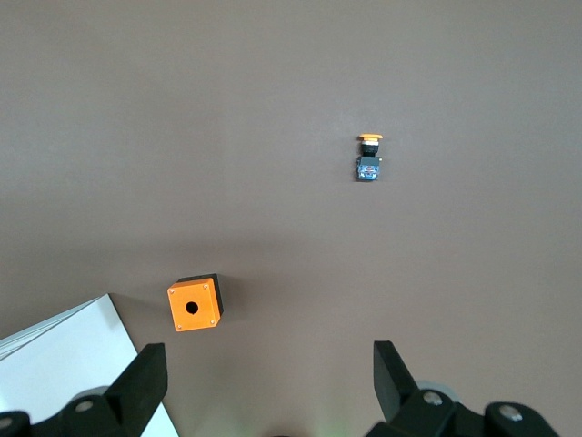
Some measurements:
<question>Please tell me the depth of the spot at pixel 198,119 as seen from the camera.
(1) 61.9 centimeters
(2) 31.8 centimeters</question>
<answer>(1) 61.9 centimeters</answer>
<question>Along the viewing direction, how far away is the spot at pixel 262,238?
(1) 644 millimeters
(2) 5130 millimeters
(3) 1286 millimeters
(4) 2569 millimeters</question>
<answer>(1) 644 millimeters</answer>
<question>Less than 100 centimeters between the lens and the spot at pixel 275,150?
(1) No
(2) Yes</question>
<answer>(2) Yes</answer>
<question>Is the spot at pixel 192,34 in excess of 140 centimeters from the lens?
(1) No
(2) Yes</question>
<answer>(1) No</answer>
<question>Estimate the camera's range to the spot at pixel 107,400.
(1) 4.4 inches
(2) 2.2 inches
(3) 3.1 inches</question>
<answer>(1) 4.4 inches</answer>
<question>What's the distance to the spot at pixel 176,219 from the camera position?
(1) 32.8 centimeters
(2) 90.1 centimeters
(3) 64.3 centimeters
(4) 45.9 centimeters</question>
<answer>(3) 64.3 centimeters</answer>
